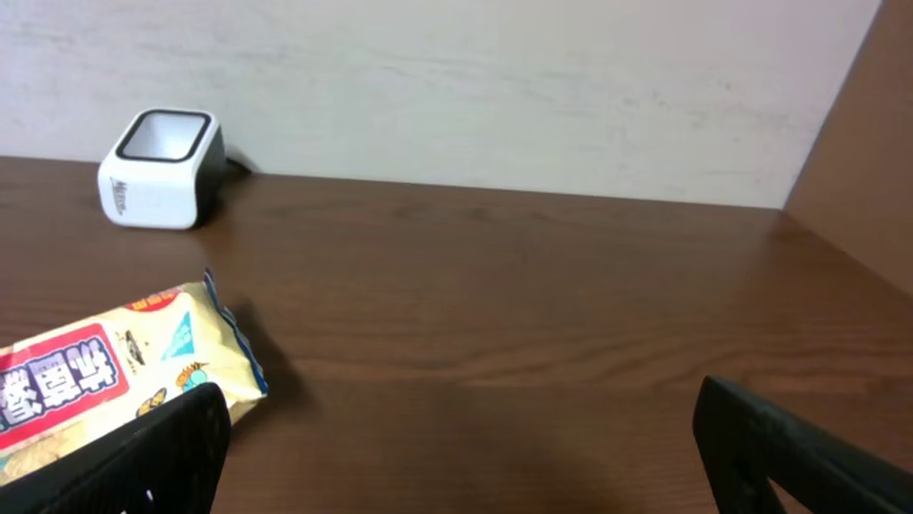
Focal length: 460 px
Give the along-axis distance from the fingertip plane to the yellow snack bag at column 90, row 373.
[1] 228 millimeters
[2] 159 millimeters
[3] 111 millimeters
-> 3
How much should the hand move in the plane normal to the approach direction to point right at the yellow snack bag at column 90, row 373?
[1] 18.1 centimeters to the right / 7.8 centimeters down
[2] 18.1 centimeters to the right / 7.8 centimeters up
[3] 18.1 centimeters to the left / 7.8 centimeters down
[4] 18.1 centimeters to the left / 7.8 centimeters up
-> 3
